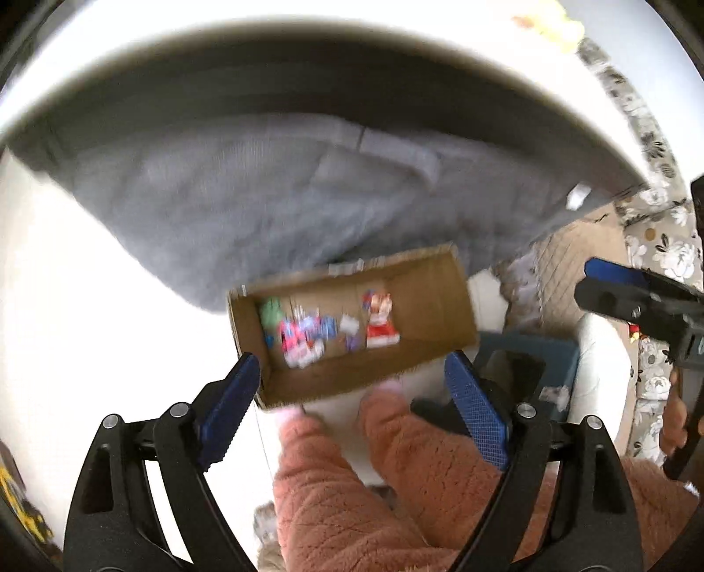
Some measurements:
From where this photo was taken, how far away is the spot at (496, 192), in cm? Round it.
Maybe 27 cm.
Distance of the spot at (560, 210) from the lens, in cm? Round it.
Maybe 30 cm.
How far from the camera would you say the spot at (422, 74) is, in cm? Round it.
10 cm.
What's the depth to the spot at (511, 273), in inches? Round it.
34 in or so.
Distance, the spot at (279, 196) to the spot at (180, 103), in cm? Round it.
I'd say 14 cm.
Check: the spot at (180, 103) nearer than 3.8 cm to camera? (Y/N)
N.
